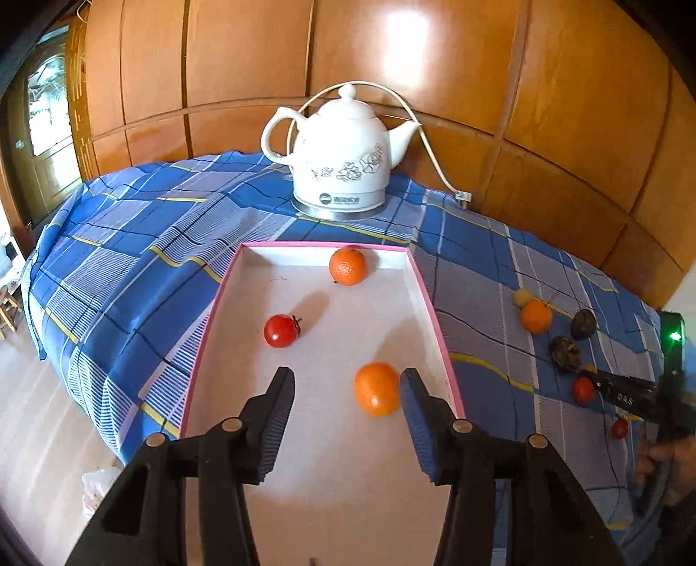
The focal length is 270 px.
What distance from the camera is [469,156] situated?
41.7 centimetres

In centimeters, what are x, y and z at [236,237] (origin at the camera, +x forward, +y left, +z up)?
(31.6, 14.0, 8.5)

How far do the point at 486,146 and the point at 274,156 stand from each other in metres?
0.384

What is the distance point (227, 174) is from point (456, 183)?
0.478m

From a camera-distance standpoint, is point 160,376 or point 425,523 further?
point 160,376

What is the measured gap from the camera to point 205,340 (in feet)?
0.610

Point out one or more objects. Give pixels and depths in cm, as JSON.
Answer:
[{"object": "cherry tomato", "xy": [282, 330], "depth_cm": 20.7}, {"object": "white kettle", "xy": [343, 152], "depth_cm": 30.6}]

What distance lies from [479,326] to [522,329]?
6.8cm

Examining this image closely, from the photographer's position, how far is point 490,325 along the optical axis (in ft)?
0.860

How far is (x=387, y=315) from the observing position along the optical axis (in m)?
0.253

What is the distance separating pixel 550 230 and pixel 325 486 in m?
0.612

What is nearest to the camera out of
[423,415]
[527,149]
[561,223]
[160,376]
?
[423,415]

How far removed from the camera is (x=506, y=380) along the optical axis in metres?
0.210

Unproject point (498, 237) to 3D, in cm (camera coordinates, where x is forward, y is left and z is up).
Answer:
(40.4, -26.7, 11.5)

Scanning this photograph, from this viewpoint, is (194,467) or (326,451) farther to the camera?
(326,451)

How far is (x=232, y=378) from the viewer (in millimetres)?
193

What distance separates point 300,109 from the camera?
16.90 inches

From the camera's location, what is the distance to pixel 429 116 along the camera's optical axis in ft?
1.290
